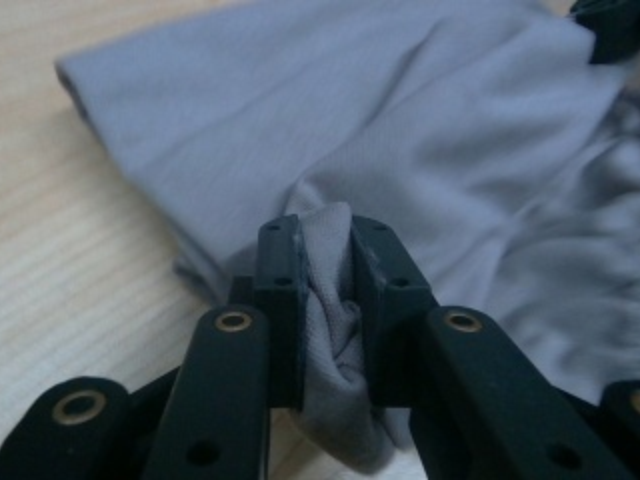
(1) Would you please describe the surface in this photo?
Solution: The surface is light-coloured with a wood grain look.
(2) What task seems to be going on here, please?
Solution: Handling cloth, possibly folding it
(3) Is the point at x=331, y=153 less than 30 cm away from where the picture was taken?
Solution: Yes.
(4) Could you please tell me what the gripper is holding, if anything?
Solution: A bunched-up part of grey fabric
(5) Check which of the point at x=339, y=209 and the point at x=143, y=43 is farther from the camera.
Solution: Checking the point at x=339, y=209 against the point at x=143, y=43, the farther from the camera turns out to be the point at x=143, y=43.
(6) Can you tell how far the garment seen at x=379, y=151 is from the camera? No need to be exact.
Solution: The range from the camera to the garment seen at x=379, y=151 is 13 cm.
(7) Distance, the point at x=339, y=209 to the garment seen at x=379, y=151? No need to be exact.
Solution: Measured in 3D, the distance from the point at x=339, y=209 to the garment seen at x=379, y=151 is 3 cm.
